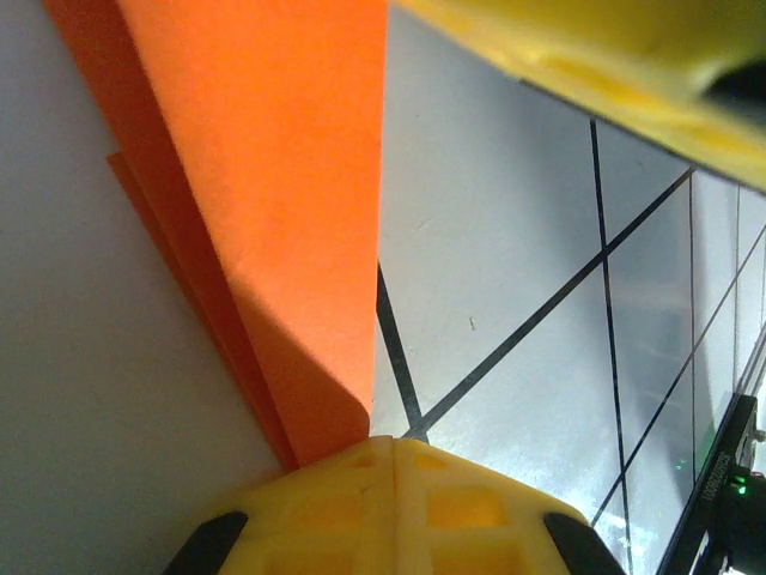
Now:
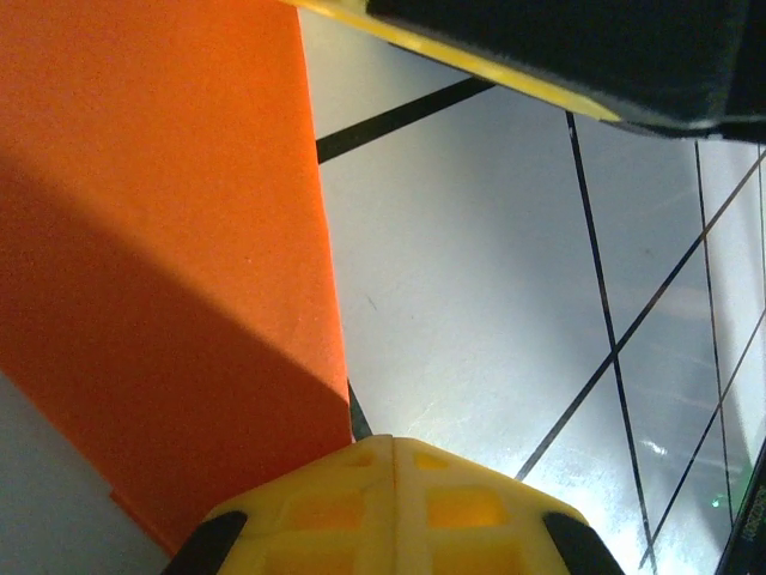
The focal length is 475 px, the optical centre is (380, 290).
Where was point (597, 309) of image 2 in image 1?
[592, 200]
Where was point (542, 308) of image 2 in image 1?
[542, 172]
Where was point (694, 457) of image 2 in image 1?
[667, 398]
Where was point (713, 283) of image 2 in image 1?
[694, 227]
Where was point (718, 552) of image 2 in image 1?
[681, 509]
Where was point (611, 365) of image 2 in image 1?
[600, 265]
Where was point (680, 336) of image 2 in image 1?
[663, 266]
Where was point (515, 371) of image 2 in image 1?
[512, 227]
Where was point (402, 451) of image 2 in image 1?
on the gripper
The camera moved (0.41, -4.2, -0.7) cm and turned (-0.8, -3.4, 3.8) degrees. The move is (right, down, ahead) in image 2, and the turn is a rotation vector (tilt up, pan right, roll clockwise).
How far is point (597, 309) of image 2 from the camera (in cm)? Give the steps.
Match in image 1: (592, 200)
Lens distortion: small
With the camera's turn undone = (592, 200) rotated by (0.8, 3.4, -3.8) degrees = (620, 175)
Parallax in y = 175 − 309 = -134 px
Pixels from centre = 175 − 290 = -115 px
Depth = (focal length × move down − pixels from centre × move ahead) ÷ parallax = (475 × (-4.2) − (-115) × (-0.7)) ÷ (-134) = (-1995 − 80.5) ÷ (-134) = -2075.5 ÷ (-134) = 15.5 cm
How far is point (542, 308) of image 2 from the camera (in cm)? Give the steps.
Match in image 1: (542, 172)
Lens distortion: small
With the camera's turn undone = (542, 172) rotated by (0.8, 3.4, -3.8) degrees = (566, 151)
Parallax in y = 151 − 308 = -157 px
Pixels from centre = 151 − 290 = -139 px
Depth = (focal length × move down − pixels from centre × move ahead) ÷ parallax = (475 × (-4.2) − (-139) × (-0.7)) ÷ (-157) = (-1995 − 97.3) ÷ (-157) = -2092.3 ÷ (-157) = 13.3 cm
